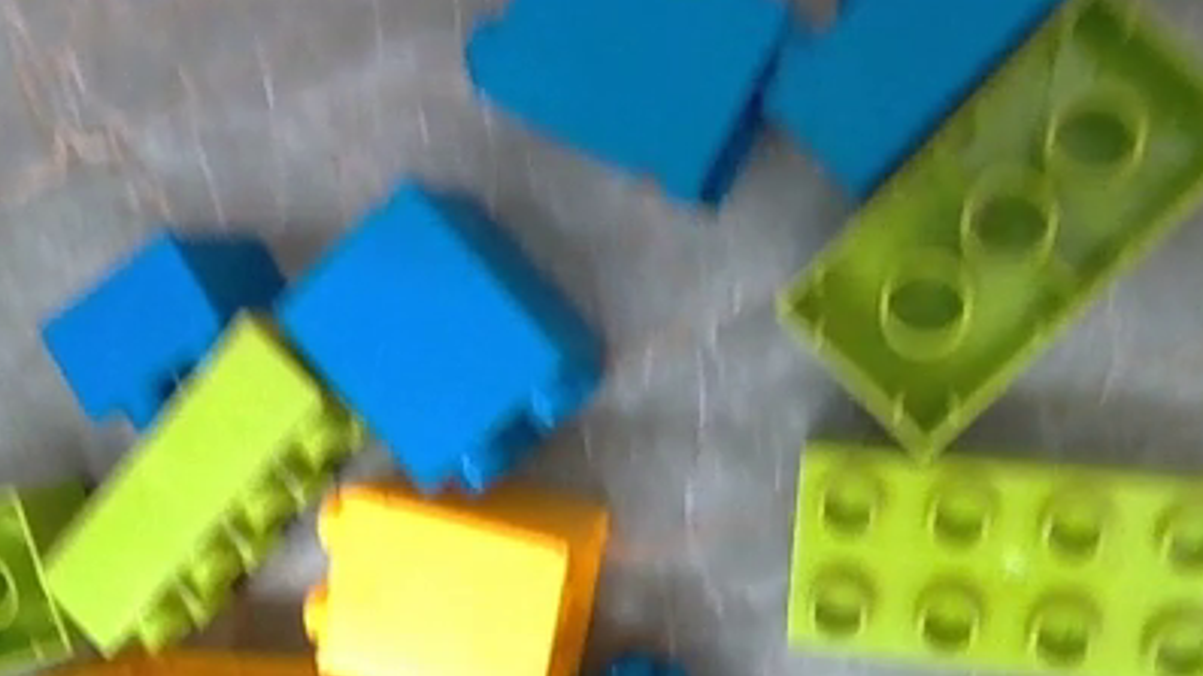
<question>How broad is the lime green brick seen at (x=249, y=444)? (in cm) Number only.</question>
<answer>3</answer>
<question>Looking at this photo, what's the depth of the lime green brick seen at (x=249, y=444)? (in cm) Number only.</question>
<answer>19</answer>
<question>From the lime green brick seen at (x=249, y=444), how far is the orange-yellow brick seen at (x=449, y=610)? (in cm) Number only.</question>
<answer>4</answer>
